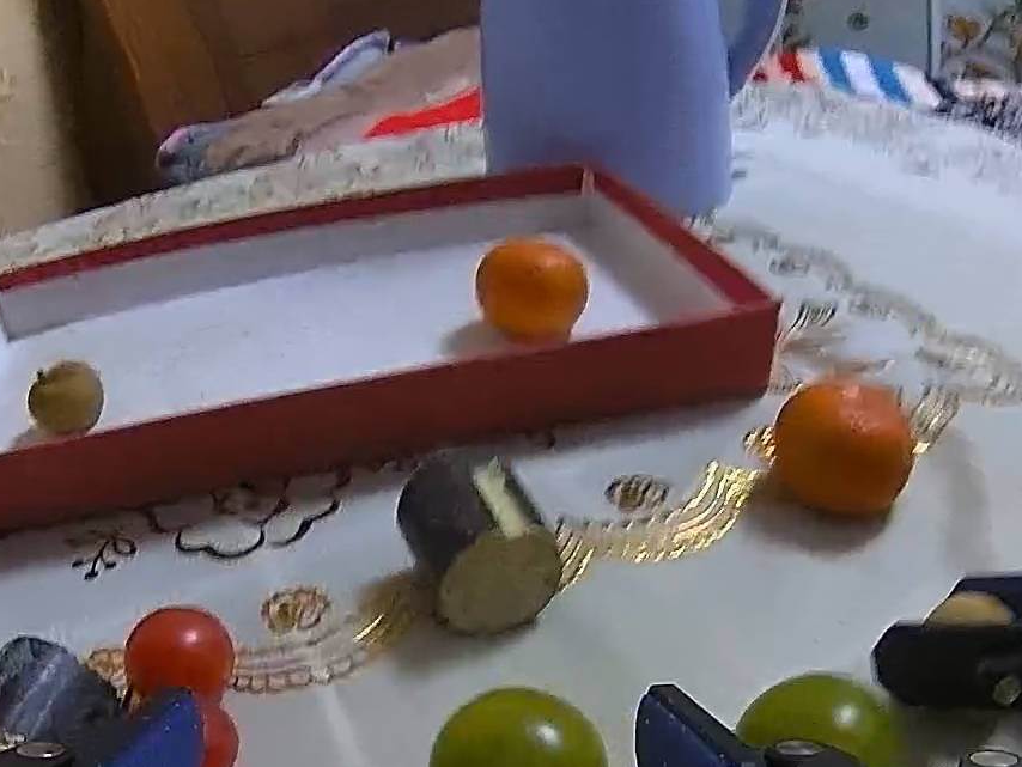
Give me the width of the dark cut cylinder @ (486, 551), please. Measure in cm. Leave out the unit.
3.3
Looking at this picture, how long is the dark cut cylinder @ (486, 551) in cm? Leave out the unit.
4.8
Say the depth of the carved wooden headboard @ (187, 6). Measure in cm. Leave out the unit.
122.7
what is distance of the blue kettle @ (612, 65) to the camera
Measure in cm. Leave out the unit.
43.7
